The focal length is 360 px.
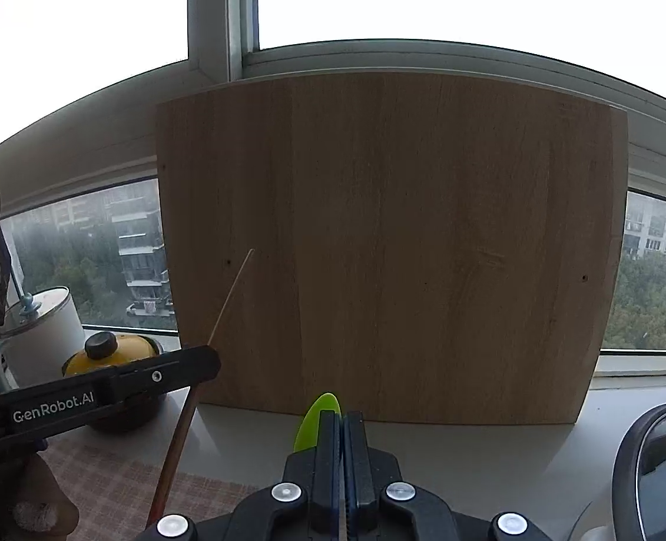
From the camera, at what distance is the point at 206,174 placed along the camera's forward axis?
391 mm

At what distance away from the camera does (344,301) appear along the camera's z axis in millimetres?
404

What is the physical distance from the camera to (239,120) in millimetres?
369

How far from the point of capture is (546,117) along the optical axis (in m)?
0.313

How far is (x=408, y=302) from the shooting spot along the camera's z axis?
1.285 feet

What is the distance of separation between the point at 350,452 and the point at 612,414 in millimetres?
536

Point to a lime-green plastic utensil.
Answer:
[315,419]

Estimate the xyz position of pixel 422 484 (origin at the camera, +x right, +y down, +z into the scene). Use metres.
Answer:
(0.101, 0.233, 0.341)

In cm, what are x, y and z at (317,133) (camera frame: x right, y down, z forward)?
(-1.6, -14.4, 36.1)

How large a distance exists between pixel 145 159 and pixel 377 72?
0.321m

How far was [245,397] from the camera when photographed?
1.522 ft

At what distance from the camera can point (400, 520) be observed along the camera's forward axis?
6.5 centimetres

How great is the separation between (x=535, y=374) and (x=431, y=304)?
16.8cm

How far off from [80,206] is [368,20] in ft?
1.903

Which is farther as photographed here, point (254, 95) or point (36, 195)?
point (36, 195)

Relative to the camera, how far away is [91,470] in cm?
34.2

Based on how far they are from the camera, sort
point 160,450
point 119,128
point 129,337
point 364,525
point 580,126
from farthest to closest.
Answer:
point 129,337
point 119,128
point 160,450
point 580,126
point 364,525

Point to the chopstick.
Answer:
(231, 292)

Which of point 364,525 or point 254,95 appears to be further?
point 254,95
